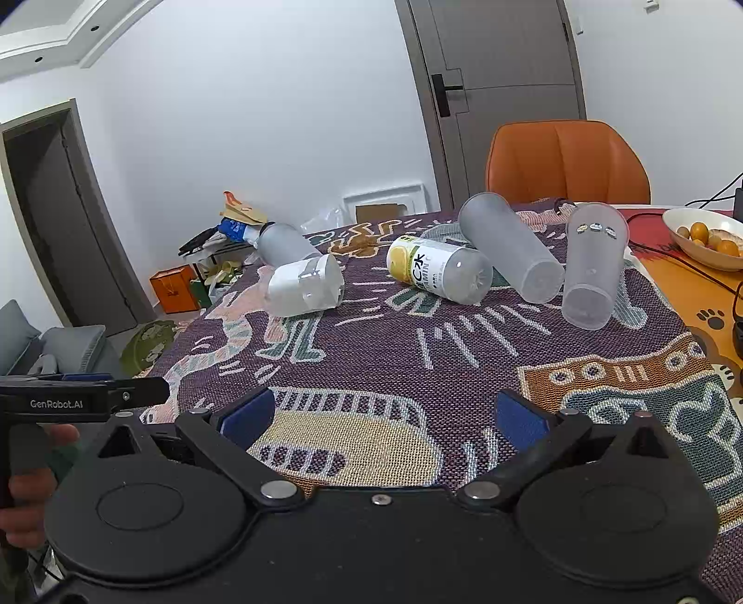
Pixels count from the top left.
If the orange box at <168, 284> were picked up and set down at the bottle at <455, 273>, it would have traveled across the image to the right.
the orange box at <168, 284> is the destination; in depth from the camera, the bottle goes farther
